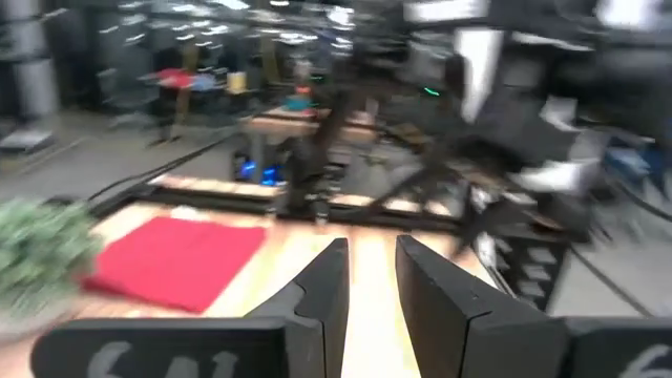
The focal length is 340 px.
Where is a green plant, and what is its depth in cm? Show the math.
Position in the image: (49, 246)
Opposite edges: (51, 205), (51, 300)
Size in pixels = 300 - 205 = 95 px
Real size ~ 10.3 cm
Distance from the camera = focal length * real size / size in pixels = 340 * 10.3 / 95 = 36.9 cm
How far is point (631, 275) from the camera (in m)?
2.469
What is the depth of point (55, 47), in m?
4.343
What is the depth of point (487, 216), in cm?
29.9
